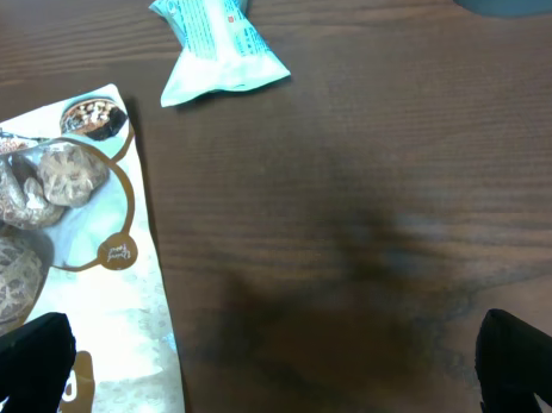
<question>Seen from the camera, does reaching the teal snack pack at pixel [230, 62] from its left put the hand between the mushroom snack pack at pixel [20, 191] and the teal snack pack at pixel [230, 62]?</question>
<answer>yes</answer>
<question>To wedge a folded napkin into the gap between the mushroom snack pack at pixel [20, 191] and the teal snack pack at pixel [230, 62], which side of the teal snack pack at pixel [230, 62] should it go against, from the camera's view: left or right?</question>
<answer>left</answer>
